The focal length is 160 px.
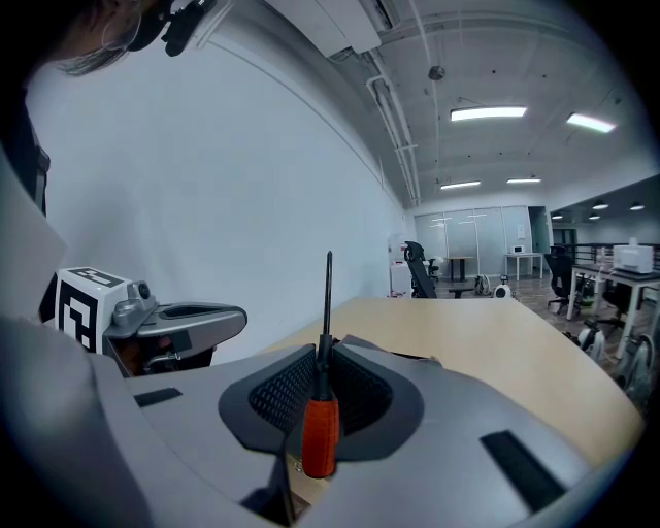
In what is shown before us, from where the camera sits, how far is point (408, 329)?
0.542 metres

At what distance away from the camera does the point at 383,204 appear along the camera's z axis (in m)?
2.183

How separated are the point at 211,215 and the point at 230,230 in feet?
0.255

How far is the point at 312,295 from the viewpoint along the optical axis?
781mm

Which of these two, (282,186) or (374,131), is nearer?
(282,186)

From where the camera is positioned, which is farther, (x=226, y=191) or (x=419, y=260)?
(x=419, y=260)

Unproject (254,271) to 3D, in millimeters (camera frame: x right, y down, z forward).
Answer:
(-265, 20, 527)

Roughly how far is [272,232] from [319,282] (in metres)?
0.365

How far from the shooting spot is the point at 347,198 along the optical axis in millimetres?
1184

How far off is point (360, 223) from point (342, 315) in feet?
2.973

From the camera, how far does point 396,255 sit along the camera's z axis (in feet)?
7.193

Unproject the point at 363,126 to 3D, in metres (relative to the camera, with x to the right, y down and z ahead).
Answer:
(0.539, -2.137, 1.872)

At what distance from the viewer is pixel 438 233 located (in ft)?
13.471

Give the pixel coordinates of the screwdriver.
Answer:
(319, 432)

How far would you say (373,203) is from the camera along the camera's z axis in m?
1.797

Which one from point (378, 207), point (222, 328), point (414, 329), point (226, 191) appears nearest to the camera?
point (222, 328)

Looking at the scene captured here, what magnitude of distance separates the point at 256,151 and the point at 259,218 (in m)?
0.298

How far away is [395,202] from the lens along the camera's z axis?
3.256 meters
